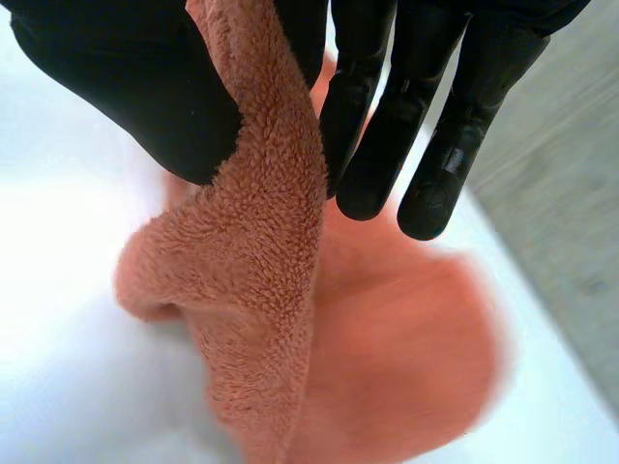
Operator: So how far is the spot at 526,378 from the spot at 572,404 in cm? Digits only.
Robot: 7.8
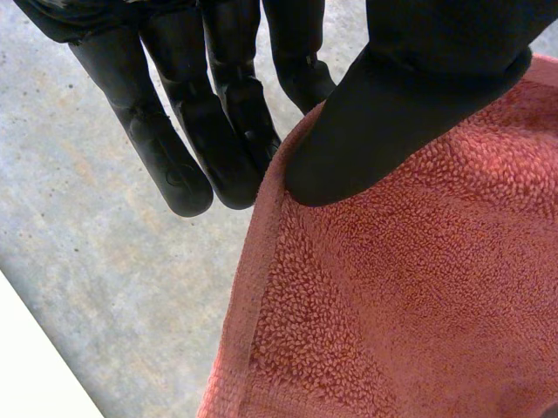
Operator: So how far is the spot at 57,97 from the spot at 100,263 in cm? Digits only.
Robot: 33.7
